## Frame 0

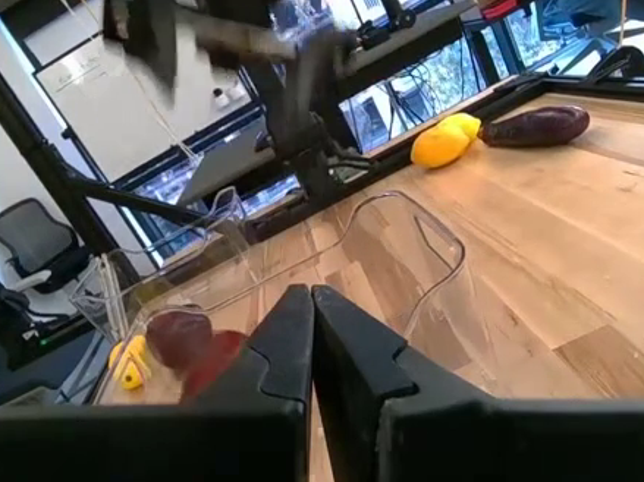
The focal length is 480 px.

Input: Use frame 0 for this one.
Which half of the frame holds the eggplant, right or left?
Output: right
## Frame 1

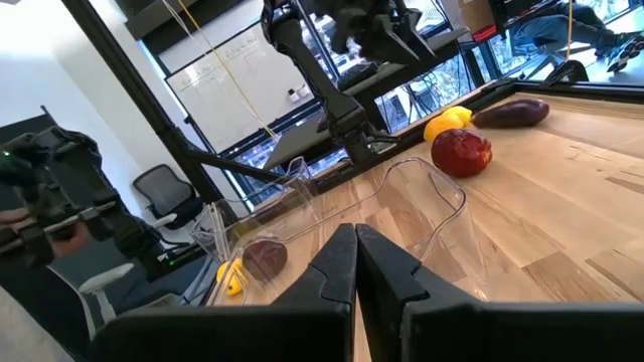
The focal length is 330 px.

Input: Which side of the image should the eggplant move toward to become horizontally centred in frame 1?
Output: left
